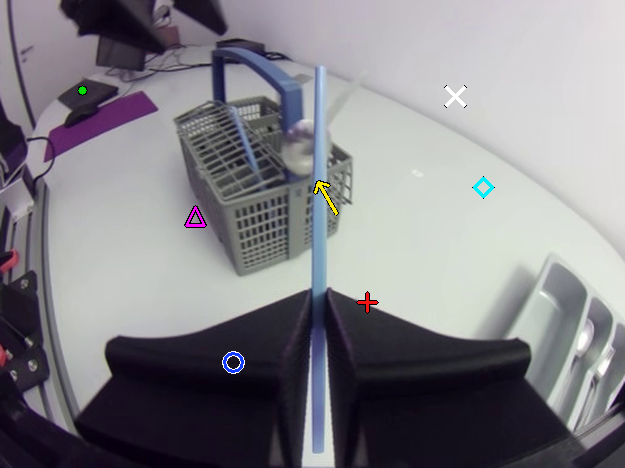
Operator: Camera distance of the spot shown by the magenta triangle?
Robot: Around 40.3 centimetres.
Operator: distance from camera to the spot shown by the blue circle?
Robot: Roughly 4.3 centimetres.
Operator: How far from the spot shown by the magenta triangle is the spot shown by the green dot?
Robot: Roughly 98.8 centimetres.
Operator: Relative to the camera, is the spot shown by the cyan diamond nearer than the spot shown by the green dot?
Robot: yes
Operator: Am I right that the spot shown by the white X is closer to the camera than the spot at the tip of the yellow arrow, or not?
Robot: no
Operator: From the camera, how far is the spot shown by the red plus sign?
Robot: About 32.6 centimetres from the camera.
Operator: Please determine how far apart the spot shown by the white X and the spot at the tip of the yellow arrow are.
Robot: approx 70.2 centimetres
